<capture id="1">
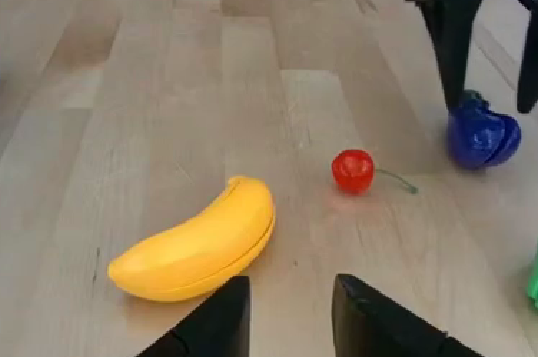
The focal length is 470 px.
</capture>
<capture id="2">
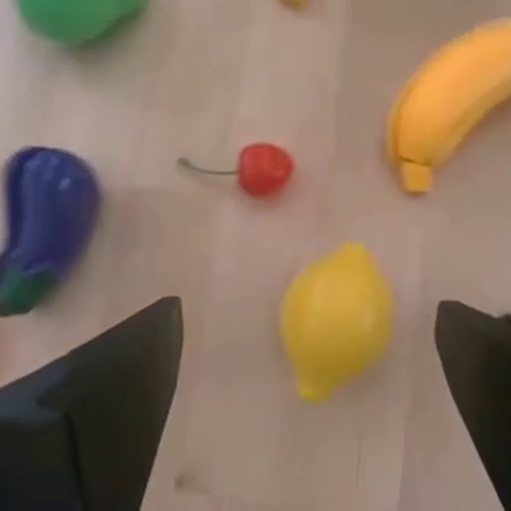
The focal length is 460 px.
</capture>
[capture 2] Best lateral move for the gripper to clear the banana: left.
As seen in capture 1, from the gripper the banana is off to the left.
